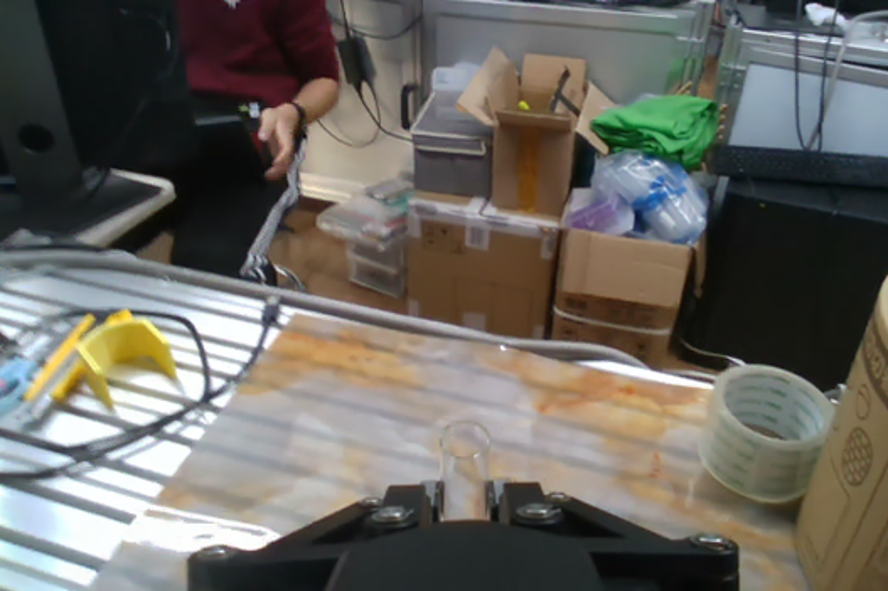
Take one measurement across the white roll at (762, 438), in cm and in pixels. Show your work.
Actual span ≈ 10.8 cm
Edge pixels: (747, 496), (781, 371)
Span in pixels = √((781 - 747)² + (496 - 371)²) = 130 px
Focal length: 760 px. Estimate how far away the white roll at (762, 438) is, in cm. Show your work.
Depth = focal length · actual span / span in pixels = 760 · 10.8 / 130 = 63.1 cm
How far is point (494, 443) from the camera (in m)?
0.635
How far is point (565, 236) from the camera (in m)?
1.753
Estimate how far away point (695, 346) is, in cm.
195.4
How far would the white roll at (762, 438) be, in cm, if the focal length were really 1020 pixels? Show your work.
Depth = focal length · actual span / span in pixels = 1020 · 10.8 / 130 = 84.7 cm
